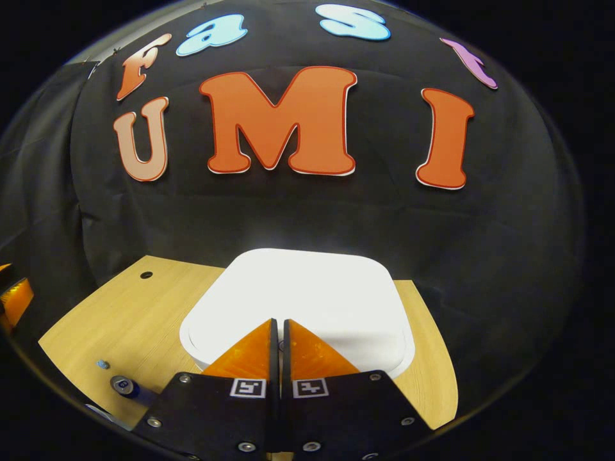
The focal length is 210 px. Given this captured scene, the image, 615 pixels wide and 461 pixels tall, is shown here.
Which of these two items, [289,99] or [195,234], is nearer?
[289,99]

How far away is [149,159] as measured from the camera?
0.45 meters

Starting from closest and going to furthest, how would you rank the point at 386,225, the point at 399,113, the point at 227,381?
the point at 227,381 < the point at 399,113 < the point at 386,225

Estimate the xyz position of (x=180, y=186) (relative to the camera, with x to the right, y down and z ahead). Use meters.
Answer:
(-0.361, -0.149, 0.499)

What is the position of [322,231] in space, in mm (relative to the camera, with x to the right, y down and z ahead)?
(39, 3, 528)

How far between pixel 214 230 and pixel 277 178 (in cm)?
27.3

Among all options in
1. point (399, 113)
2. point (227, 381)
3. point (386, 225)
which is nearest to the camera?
point (227, 381)

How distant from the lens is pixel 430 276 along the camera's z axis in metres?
0.56

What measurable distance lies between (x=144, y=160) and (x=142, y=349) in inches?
24.58

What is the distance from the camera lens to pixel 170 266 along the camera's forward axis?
0.63m

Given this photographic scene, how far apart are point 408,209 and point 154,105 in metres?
0.78

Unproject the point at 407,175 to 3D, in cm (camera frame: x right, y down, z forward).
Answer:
(23.9, -14.4, 42.5)

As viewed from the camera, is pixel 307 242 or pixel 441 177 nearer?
pixel 441 177

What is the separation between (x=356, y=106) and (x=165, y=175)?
0.56 meters

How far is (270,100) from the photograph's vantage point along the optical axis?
0.36m

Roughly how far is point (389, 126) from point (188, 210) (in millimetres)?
599

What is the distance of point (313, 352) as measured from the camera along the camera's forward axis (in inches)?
3.92

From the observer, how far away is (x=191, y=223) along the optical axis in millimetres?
563

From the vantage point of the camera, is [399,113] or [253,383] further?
[399,113]

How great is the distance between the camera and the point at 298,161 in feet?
1.43

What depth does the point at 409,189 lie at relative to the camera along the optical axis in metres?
0.44

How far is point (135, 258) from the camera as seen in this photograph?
0.62 meters

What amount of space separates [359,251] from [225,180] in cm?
41.4
